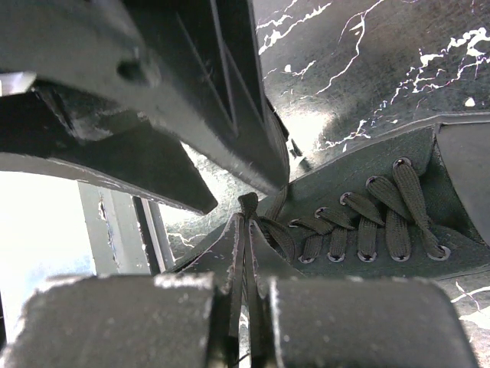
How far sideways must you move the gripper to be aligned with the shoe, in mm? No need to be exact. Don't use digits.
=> Right seventy-six millimetres
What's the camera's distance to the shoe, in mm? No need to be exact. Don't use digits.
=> One hundred forty-eight millimetres
